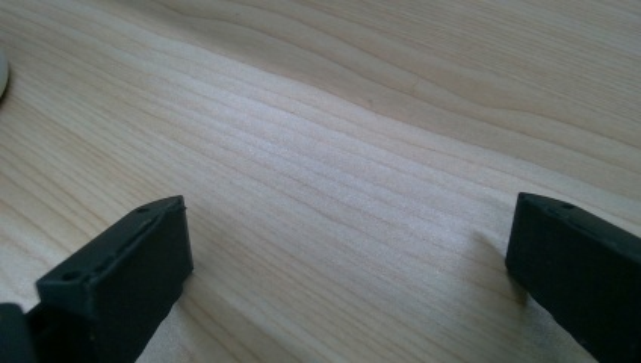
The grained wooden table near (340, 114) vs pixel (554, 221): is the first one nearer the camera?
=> no
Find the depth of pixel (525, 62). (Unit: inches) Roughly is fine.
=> about 5 inches
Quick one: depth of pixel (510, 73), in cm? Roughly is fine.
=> about 13 centimetres
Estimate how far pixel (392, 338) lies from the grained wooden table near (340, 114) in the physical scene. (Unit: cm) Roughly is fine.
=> about 8 centimetres
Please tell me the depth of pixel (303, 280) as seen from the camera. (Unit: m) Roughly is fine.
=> about 0.09 metres
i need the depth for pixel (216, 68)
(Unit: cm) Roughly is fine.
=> about 13 centimetres
